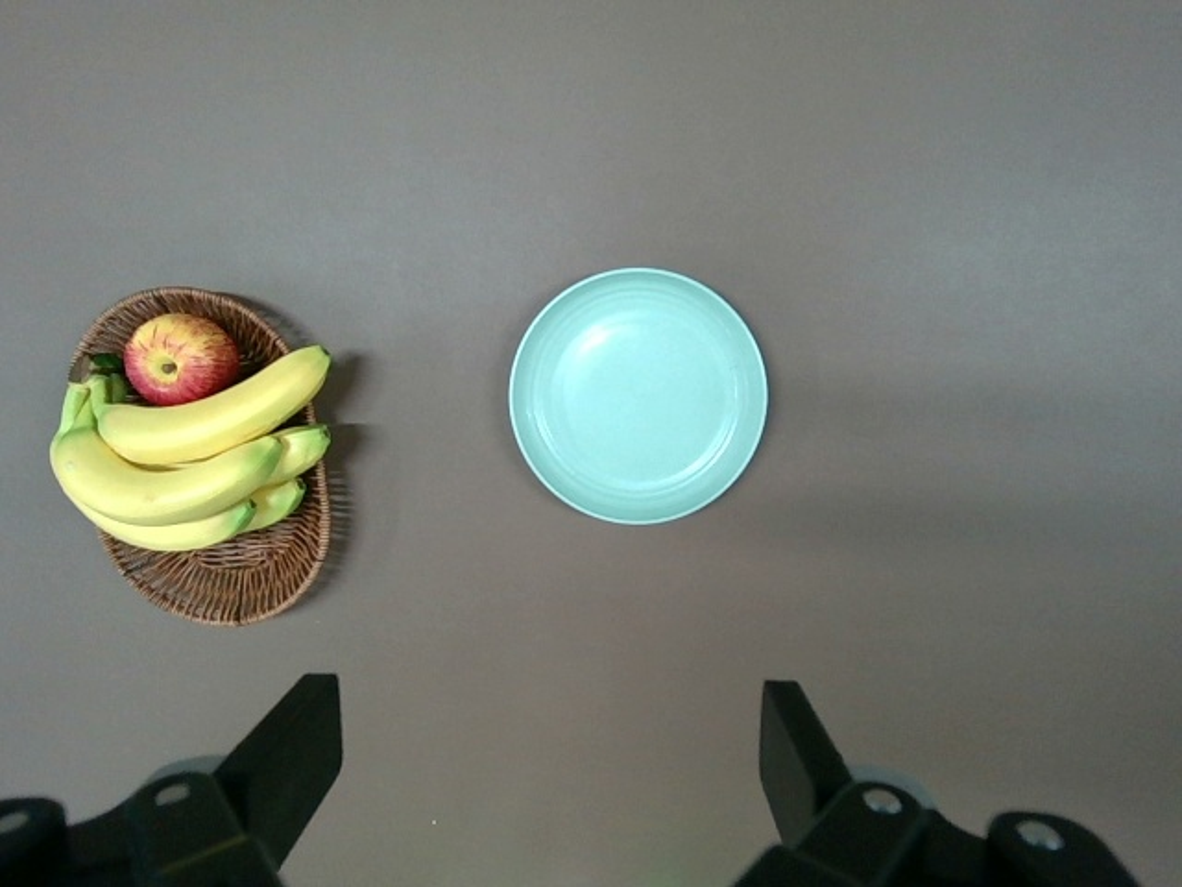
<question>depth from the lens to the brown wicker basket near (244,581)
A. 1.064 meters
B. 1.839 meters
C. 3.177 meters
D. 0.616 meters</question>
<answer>D</answer>
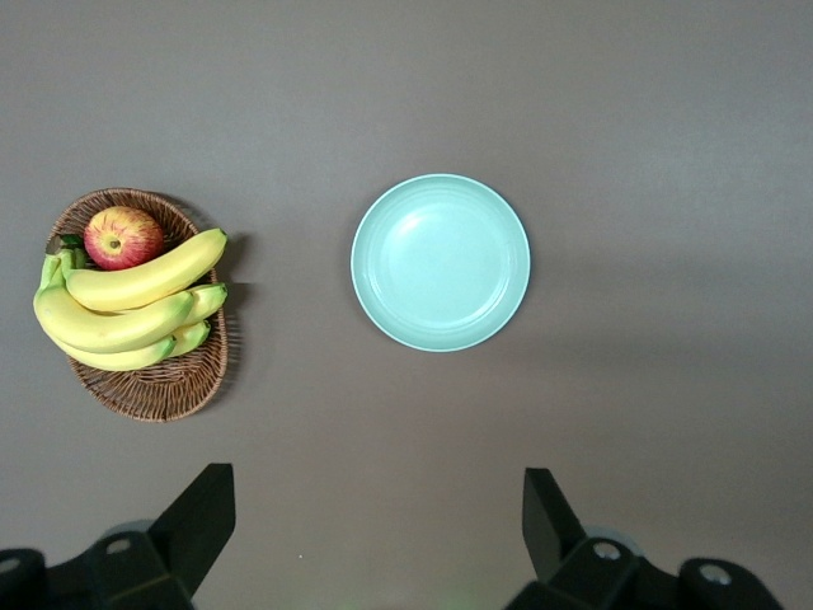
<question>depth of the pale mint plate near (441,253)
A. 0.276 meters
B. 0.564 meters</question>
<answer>B</answer>
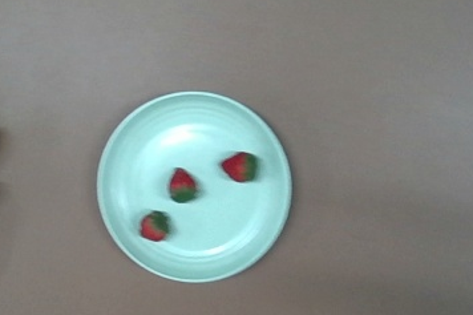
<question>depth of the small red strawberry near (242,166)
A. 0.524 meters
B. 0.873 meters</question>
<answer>A</answer>
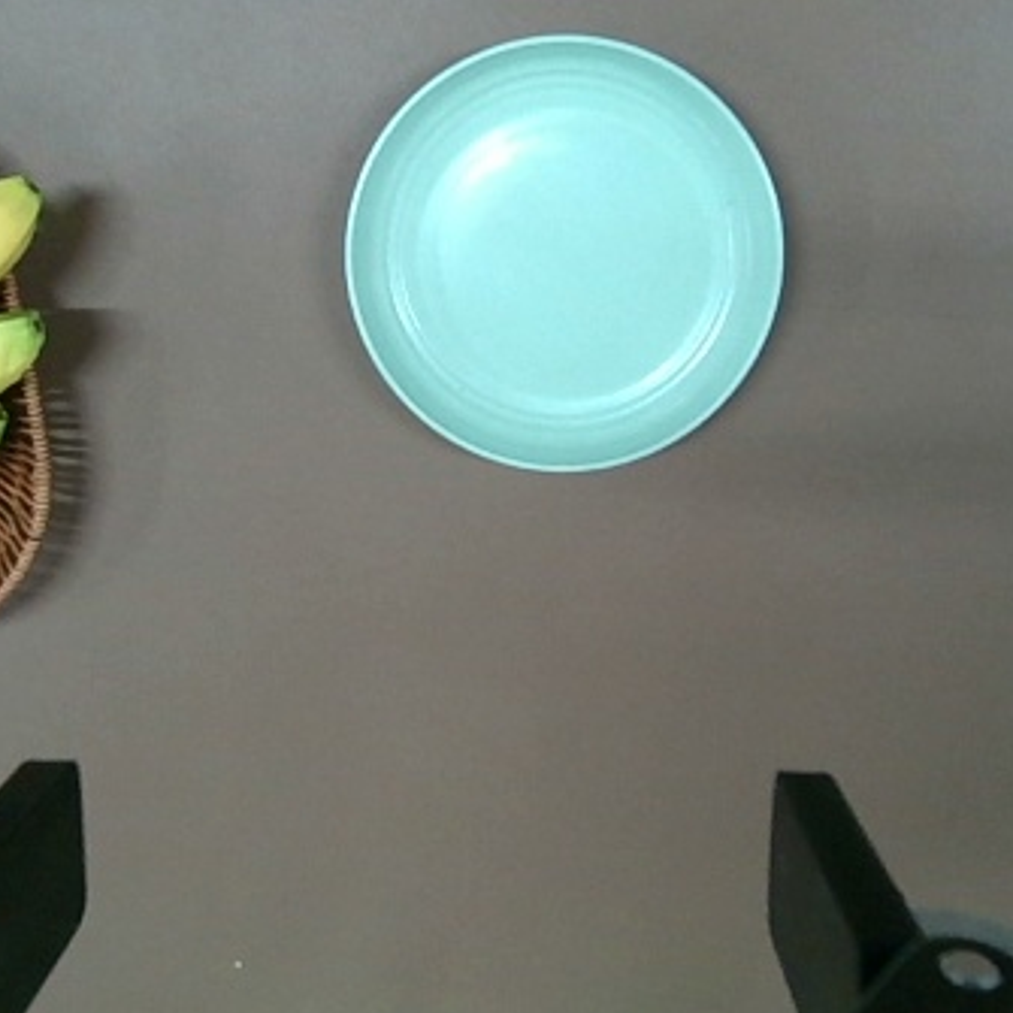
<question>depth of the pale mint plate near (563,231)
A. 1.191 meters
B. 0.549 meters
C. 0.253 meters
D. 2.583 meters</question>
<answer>B</answer>
